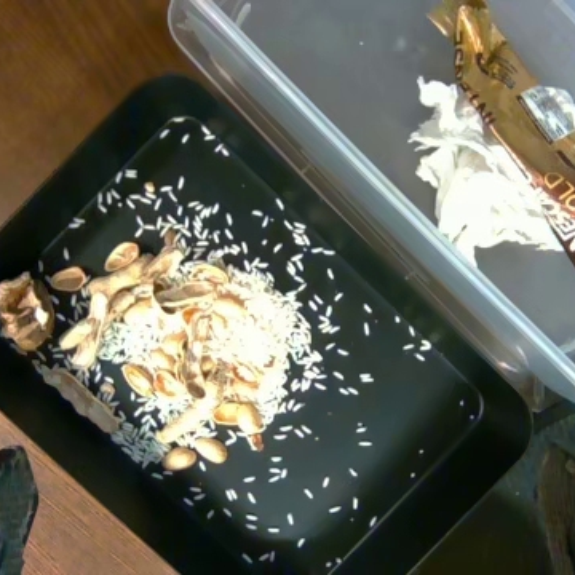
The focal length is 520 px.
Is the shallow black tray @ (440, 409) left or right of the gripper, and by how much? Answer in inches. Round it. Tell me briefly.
3 inches to the right, more or less.

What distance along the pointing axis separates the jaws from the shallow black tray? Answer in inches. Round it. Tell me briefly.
7 inches along the approach axis.

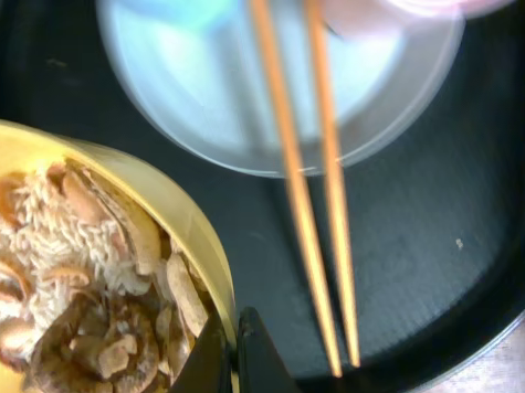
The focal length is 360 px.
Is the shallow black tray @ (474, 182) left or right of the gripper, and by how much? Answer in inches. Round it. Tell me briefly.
6 inches to the right, more or less.

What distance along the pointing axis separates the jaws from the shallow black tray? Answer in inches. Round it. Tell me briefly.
5 inches along the approach axis.

